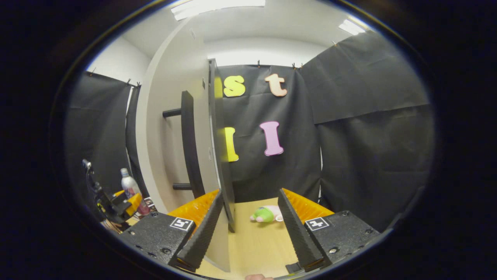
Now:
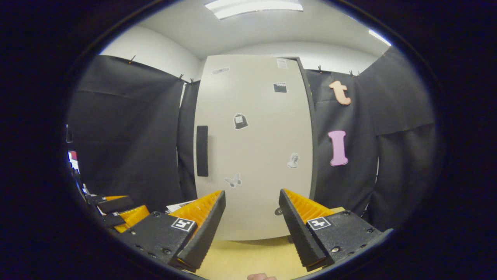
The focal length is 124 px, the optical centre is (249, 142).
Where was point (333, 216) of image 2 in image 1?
on the gripper
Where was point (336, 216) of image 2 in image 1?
on the gripper
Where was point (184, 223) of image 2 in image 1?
on the gripper
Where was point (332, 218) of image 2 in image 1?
on the gripper
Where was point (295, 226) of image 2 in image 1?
on the gripper
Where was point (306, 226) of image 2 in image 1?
on the gripper
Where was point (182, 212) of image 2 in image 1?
on the gripper
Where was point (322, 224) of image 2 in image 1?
on the gripper
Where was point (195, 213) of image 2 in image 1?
on the gripper
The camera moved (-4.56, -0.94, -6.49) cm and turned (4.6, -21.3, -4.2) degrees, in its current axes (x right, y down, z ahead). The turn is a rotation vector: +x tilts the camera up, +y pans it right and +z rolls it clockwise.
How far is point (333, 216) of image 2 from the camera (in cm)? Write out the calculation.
In image 1: it moves with the camera, so can't triangulate
Depth ≈ 6.4 cm
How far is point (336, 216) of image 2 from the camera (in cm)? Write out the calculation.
In image 1: it moves with the camera, so can't triangulate
Depth ≈ 6.3 cm
